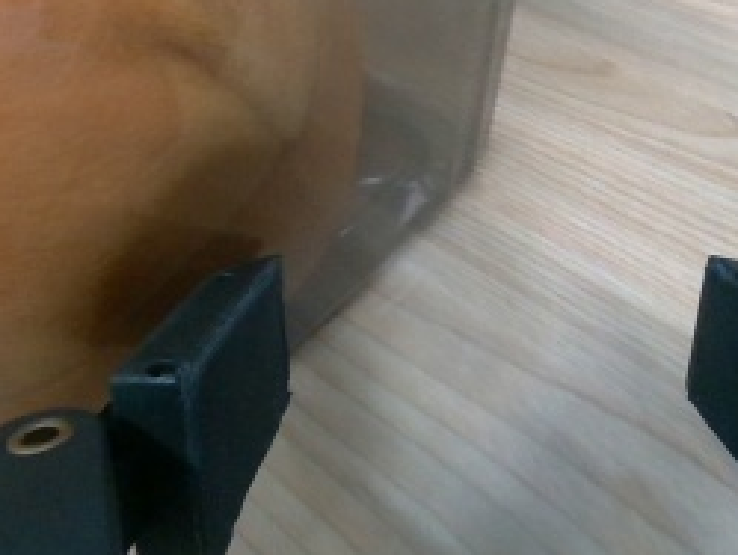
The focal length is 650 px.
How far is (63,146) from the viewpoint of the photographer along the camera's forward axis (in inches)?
3.37

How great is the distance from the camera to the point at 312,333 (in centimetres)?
14.2

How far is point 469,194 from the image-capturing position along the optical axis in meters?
0.16

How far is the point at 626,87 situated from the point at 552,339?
0.09m

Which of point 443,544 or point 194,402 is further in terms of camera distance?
point 443,544

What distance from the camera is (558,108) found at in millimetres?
179

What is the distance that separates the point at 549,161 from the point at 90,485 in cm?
13.9

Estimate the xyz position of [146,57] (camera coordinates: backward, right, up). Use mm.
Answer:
(-87, -29, 29)

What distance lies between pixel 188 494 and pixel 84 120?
0.05 metres

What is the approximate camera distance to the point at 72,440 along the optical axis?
65mm

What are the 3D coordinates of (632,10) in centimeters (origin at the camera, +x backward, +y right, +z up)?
(-20.5, 8.8, 8.8)

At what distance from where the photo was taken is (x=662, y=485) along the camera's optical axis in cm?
11.5

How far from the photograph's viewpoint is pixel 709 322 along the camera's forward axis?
0.298 feet

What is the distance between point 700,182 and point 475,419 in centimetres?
8.8

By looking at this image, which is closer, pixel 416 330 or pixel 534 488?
pixel 534 488

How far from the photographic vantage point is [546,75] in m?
0.19

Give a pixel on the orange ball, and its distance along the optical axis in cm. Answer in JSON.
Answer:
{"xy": [22, 170], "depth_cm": 8.5}

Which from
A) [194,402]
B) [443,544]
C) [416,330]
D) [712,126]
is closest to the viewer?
[194,402]
